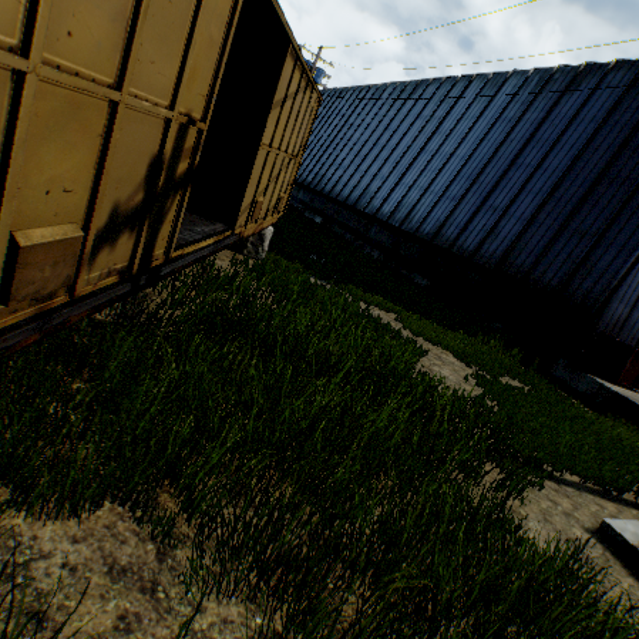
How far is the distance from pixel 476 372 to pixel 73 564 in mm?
8577

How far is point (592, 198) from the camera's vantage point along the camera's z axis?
47.2 feet

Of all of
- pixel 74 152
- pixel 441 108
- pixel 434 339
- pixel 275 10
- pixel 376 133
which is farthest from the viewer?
pixel 376 133

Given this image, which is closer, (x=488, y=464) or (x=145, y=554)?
(x=145, y=554)

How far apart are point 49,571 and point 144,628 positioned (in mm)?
526

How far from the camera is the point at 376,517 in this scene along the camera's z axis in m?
3.68

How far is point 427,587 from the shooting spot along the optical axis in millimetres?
2851

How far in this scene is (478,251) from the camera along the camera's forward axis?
17.5 m

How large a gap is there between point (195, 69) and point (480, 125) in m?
20.7

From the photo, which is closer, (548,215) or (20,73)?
(20,73)

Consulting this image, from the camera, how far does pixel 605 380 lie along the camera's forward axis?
40.9 feet

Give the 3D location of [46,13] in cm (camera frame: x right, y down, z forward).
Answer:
(-130, -148, 222)

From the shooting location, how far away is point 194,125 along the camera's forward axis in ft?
14.4

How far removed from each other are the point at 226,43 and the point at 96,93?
6.99 ft

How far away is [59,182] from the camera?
2905 millimetres

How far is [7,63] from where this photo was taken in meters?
2.14

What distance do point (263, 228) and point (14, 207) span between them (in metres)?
8.04

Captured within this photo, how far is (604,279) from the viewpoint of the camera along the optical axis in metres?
12.9

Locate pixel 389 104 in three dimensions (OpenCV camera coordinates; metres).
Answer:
(4.96, -15.15, 30.63)

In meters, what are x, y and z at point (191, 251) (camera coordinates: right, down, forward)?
(-1.57, -0.88, 5.81)

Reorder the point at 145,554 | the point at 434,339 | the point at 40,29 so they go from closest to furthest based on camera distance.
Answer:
the point at 40,29 → the point at 145,554 → the point at 434,339

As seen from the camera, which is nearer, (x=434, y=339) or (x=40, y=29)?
(x=40, y=29)

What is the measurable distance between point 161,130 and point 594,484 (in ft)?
22.6
